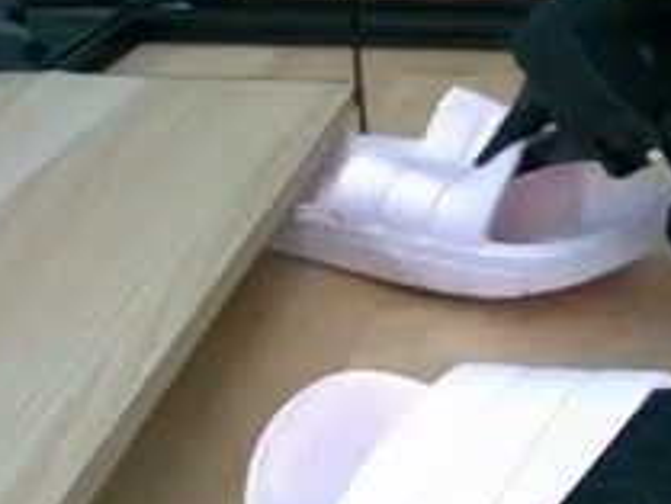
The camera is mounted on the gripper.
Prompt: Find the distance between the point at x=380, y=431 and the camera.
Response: 13.0 in

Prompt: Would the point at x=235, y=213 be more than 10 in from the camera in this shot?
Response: Yes

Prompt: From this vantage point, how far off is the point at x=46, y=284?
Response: 16.3 in

